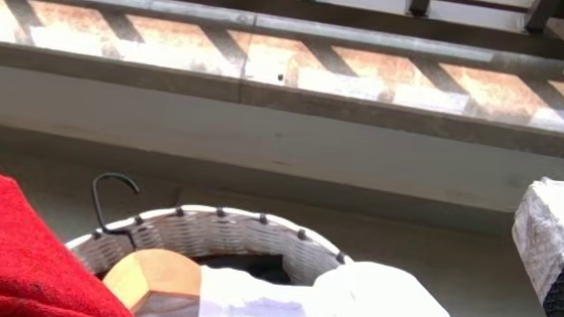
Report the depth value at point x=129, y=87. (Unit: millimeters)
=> about 828 millimeters
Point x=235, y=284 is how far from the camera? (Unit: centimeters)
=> about 57.1 centimeters
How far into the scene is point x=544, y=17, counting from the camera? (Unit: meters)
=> about 0.762 meters
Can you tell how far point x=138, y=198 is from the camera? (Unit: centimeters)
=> about 100.1 centimeters
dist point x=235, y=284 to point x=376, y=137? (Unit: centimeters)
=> about 34.4 centimeters
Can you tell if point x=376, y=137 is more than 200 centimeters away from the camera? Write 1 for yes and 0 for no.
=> 0
